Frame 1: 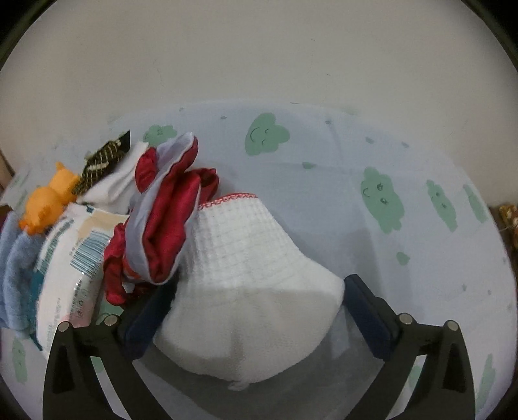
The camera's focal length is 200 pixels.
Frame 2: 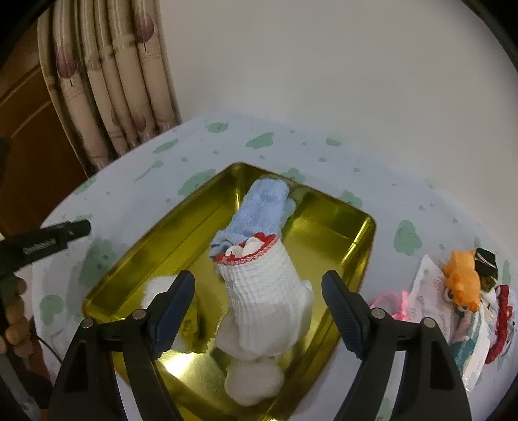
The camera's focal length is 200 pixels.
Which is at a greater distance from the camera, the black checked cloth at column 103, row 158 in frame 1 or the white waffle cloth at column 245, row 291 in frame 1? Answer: The black checked cloth sits farther back.
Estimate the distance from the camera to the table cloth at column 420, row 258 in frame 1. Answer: Somewhere near 11.8 cm.
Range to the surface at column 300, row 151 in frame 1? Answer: Roughly 18.5 cm from the viewpoint.
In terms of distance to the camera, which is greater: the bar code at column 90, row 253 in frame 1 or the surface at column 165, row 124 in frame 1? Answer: I'd go with the surface at column 165, row 124 in frame 1.
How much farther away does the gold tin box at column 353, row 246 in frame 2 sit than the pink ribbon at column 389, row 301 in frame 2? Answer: Looks like 4.2 cm.
